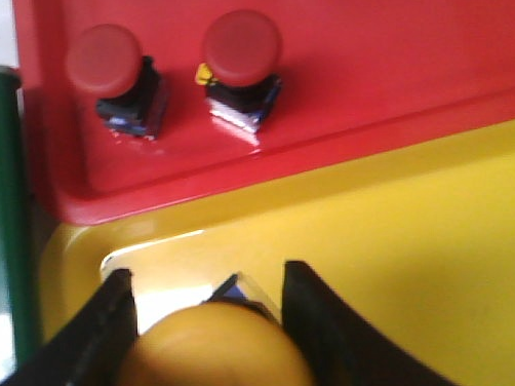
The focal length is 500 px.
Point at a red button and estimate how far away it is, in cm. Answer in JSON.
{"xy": [242, 42], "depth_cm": 24.7}
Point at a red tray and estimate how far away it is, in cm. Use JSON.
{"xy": [408, 29], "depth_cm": 31.5}
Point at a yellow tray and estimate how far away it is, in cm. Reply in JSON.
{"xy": [420, 232], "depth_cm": 28.5}
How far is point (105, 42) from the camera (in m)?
0.255
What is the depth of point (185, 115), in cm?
31.5
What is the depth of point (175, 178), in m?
0.285
